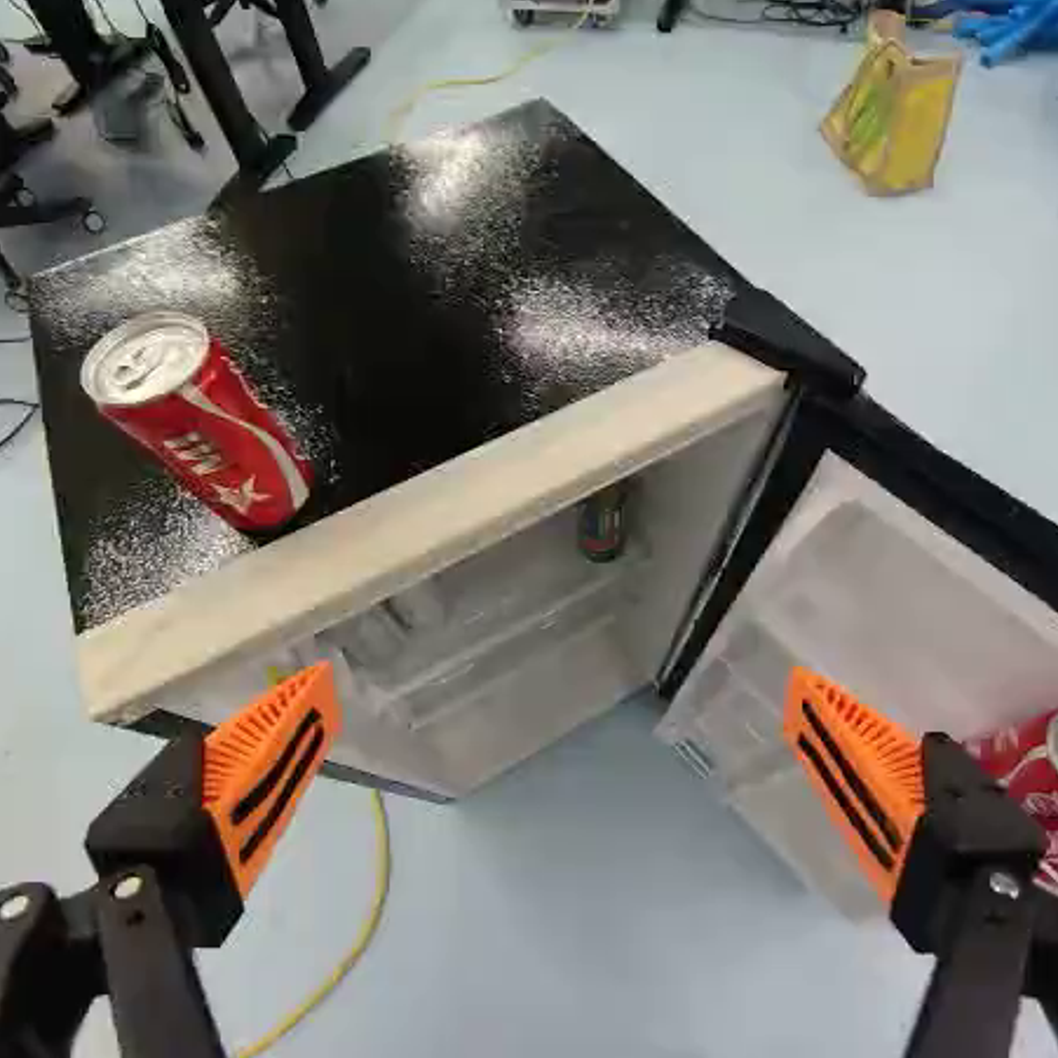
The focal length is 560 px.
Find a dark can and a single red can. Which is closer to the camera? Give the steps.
Dark can: at (601, 524), depth ≈ 65.6 cm
Single red can: at (207, 425), depth ≈ 27.0 cm
Comparison: 27.0 < 65.6
Closer to the camera: single red can
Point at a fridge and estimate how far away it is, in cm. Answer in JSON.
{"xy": [397, 277], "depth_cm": 41.5}
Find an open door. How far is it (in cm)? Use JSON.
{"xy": [916, 606], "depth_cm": 38.3}
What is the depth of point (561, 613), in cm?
74.3
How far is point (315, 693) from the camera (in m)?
0.164
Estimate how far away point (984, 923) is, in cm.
9.6
